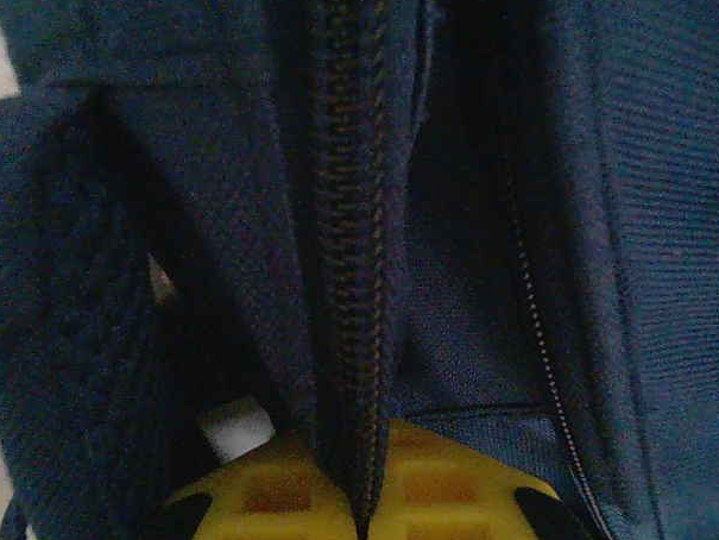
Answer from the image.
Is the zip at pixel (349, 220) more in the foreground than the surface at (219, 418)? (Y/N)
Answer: Y.
